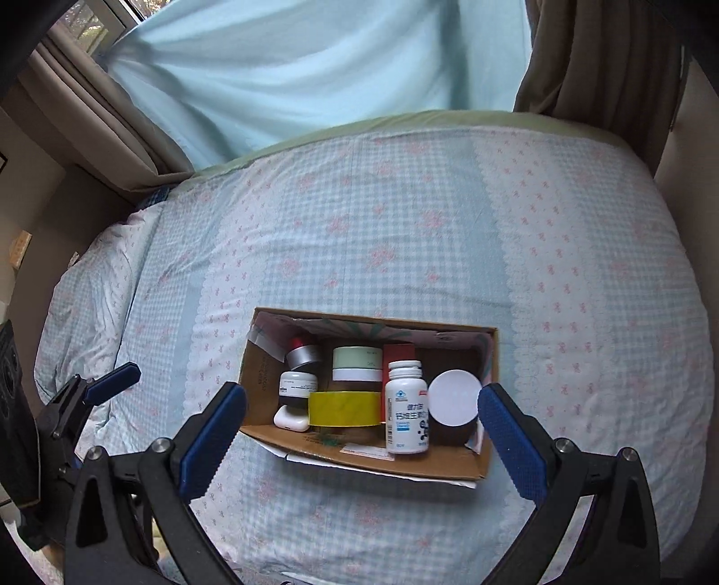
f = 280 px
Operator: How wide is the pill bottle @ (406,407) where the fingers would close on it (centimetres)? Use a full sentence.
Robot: A grasp on the pill bottle @ (406,407) requires a jaw opening of about 4.9cm.
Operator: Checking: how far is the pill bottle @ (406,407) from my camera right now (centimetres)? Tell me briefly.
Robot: The scene depth at the pill bottle @ (406,407) is 28.4cm.
